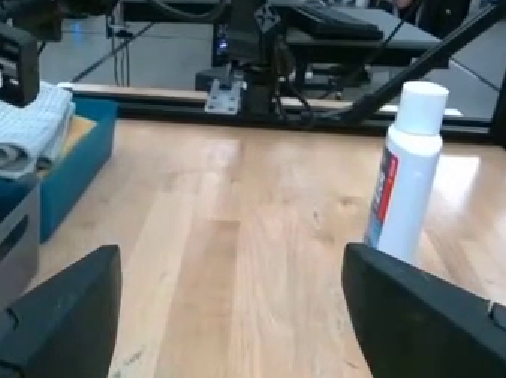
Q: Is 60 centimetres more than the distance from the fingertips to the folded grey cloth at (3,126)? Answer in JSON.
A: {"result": true}
